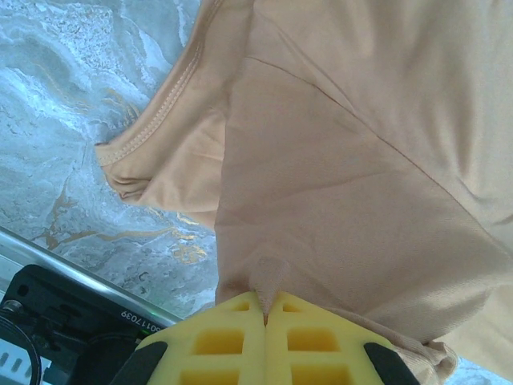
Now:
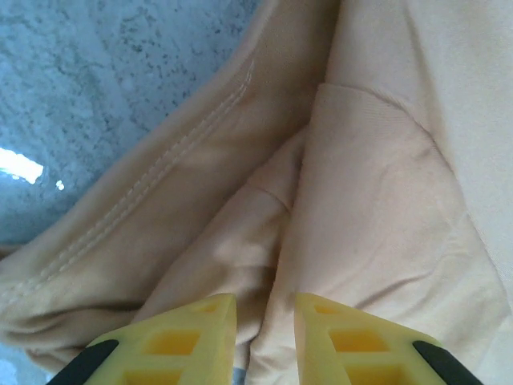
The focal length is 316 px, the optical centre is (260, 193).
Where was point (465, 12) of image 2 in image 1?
out of view
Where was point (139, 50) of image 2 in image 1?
out of view
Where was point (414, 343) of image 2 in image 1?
on the gripper
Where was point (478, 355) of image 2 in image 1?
out of view
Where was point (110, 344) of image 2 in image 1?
on the gripper
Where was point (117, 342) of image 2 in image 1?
on the gripper
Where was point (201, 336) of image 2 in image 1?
on the gripper
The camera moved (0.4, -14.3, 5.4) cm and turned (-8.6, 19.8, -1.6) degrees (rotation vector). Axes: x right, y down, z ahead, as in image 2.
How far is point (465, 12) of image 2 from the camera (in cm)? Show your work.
Match in image 1: out of view, so can't triangulate
Depth ≈ 8.5 cm
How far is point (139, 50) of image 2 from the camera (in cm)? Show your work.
Match in image 1: out of view, so can't triangulate
Depth ≈ 6.9 cm
